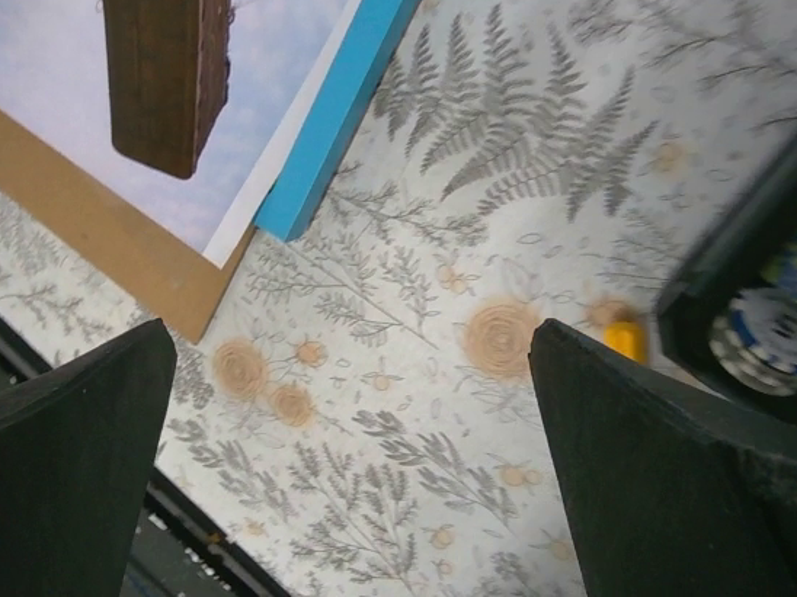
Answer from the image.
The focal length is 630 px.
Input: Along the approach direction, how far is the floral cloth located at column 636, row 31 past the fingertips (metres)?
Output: 0.187 metres
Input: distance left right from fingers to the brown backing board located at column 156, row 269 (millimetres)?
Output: 130 millimetres left
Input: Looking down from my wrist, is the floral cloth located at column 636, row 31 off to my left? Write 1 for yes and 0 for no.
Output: 0
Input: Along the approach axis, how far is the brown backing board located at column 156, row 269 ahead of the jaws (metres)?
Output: 0.178 metres
